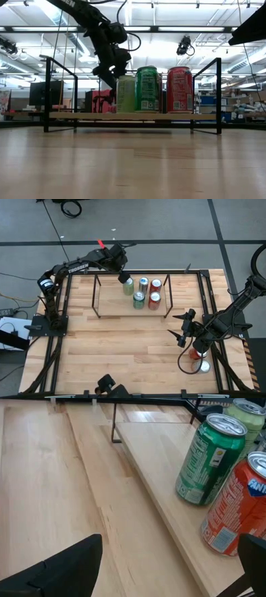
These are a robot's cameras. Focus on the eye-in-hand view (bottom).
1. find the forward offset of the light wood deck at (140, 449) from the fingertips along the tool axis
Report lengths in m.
0.334 meters.
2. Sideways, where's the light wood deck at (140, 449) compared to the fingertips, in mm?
Left 36 millimeters.
